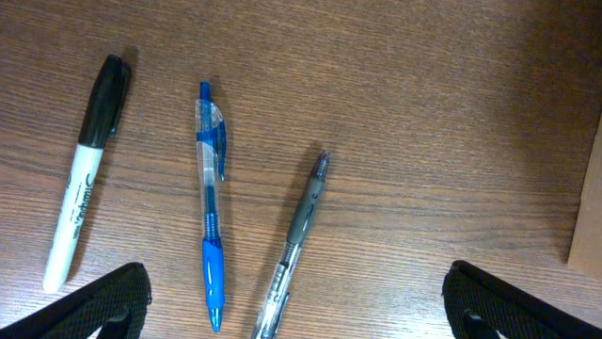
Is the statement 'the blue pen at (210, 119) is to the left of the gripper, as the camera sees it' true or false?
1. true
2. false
1
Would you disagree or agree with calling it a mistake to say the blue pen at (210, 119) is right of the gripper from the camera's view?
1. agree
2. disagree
1
